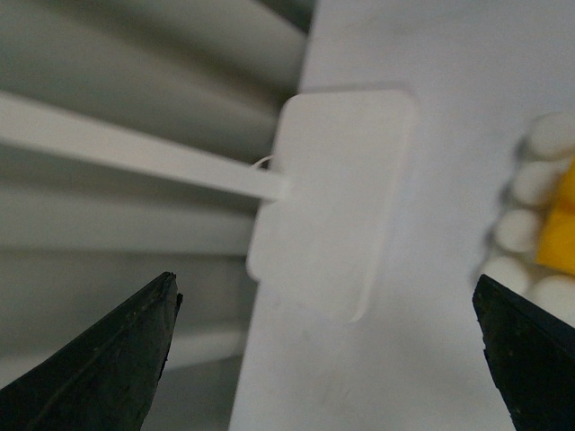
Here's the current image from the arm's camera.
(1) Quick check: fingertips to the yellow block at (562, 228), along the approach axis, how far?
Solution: roughly 0.088 meters
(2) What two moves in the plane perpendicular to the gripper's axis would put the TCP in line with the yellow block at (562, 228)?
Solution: right by 0.142 meters, then down by 0.035 meters
